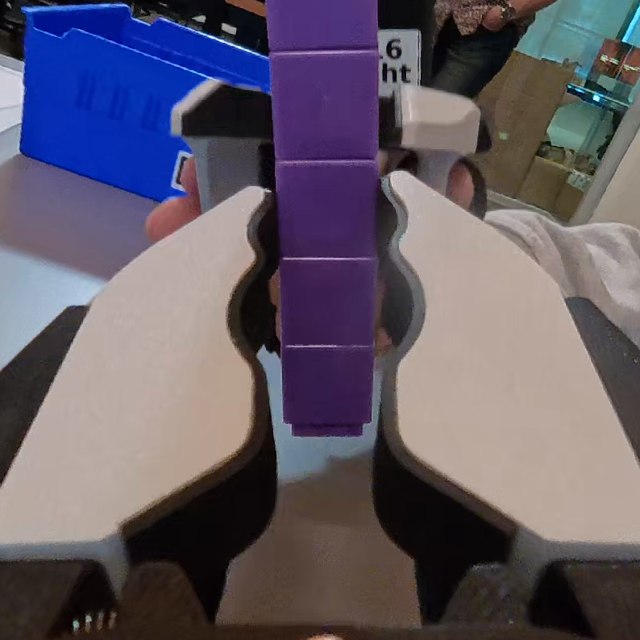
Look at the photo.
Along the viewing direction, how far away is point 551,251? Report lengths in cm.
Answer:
Point 551,251 lies at roughly 34.0 centimetres from the camera.
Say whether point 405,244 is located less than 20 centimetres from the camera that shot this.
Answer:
yes
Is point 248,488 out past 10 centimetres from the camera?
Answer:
no
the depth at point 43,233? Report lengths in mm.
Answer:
From where the picture was taken, point 43,233 is about 382 millimetres away.
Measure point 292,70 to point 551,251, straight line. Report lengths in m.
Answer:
Taking depth into account, point 292,70 and point 551,251 are 0.262 metres apart.
